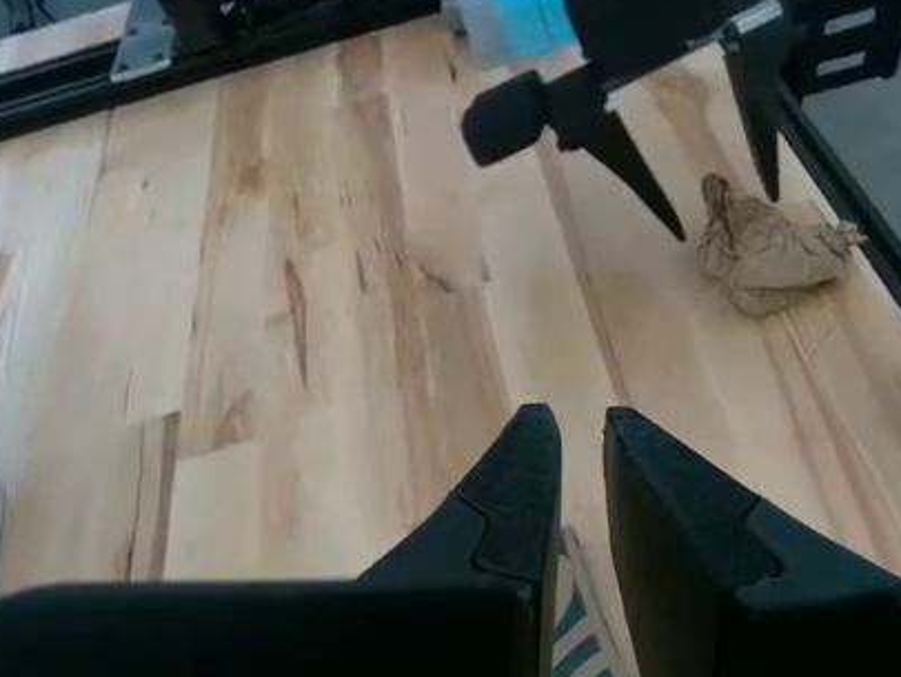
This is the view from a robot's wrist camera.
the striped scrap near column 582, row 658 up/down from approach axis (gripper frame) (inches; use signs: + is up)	-6
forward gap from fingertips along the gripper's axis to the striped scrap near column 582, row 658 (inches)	4
